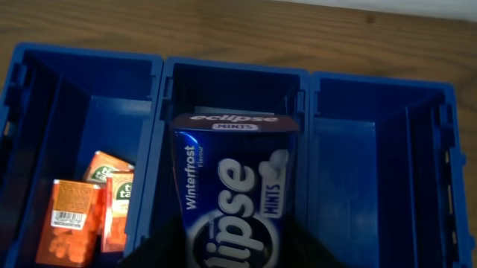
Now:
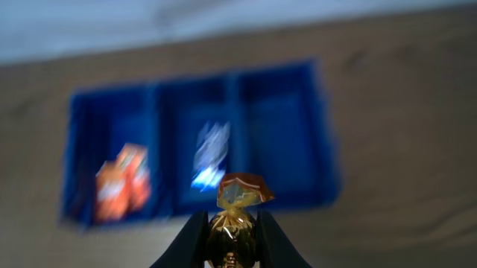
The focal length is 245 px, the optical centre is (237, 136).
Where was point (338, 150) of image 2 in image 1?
hidden
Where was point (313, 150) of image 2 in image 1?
[404, 220]
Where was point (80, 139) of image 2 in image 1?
[15, 136]
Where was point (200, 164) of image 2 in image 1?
hidden
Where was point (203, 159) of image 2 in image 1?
hidden
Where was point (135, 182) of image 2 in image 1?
[108, 215]
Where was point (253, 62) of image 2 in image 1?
[317, 53]
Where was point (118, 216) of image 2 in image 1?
[70, 267]
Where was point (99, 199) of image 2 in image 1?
[41, 237]
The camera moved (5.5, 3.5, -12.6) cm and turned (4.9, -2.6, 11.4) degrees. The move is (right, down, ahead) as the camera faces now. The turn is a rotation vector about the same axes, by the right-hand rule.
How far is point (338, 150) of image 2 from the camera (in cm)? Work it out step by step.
Same point in image 1: hidden, so can't triangulate
Depth by eye ~ 33.9 cm
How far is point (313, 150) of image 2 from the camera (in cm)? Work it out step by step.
Same point in image 1: (404, 220)
Lens distortion: small
Without the rotation = (404, 220) rotated by (-4.9, 2.6, -11.4) degrees = (442, 209)
Shift in x = 442 - 313 = 129 px
Pixels from centre = 442 - 237 = 205 px
Depth = (focal length * move right - pixels from centre * move ahead) / shift = (245 * 5.5 - 205 * (-12.6)) / 129 = (1347.5 - (-2583)) / 129 = 3930.5 / 129 = 30.5 cm
